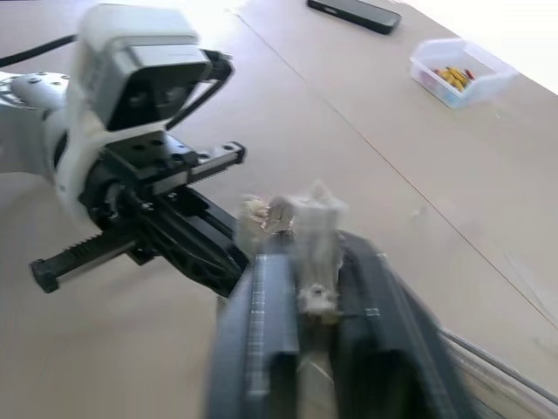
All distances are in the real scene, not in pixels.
Pixel (362,156) lies at a distance from pixel (540,130) of about thirty centimetres.
As for pixel (280,91) and pixel (492,200), the farther away is pixel (280,91).
Looking through the camera, pixel (84,257) is about fifteen centimetres away.
The scene depth at pixel (362,156) is thirty-seven centimetres.
A straight line from pixel (264,86) to pixel (84,257) would be thirty-three centimetres long.
